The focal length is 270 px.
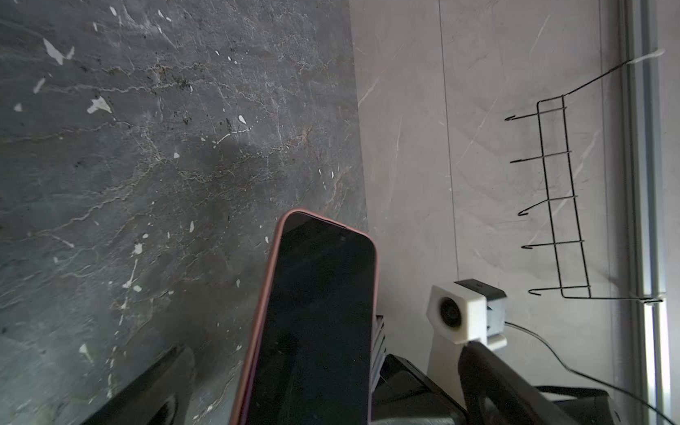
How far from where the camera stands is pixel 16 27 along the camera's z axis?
0.11 metres

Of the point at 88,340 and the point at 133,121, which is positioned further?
the point at 133,121

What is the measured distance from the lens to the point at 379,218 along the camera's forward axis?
26.08 inches

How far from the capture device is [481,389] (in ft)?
0.26

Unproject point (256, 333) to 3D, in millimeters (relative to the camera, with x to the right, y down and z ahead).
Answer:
(-39, 52, 126)

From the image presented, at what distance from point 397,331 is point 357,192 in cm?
34.9

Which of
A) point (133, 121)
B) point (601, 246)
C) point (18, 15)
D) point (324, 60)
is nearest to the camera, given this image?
point (18, 15)

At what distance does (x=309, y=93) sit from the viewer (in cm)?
36.8

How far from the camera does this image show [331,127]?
0.44 metres

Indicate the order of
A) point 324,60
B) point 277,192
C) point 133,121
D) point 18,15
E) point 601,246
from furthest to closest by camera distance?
point 601,246 > point 324,60 > point 277,192 > point 133,121 > point 18,15

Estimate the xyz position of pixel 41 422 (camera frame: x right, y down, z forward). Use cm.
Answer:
(-12.4, 8.1, 11.0)

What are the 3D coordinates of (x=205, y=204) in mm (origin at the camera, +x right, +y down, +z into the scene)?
(-98, -6, 194)

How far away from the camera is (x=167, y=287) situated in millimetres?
164

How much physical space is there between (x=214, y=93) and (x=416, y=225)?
1.704 feet

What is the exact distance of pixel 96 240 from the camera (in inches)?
5.13

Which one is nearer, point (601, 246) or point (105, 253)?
point (105, 253)

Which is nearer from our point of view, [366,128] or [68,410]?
[68,410]

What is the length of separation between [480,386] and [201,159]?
0.20 metres

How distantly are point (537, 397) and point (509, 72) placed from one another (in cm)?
62.7

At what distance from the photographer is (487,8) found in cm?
54.3

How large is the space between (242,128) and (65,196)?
0.14 m

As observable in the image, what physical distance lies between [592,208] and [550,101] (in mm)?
198

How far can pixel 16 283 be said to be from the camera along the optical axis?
0.10m
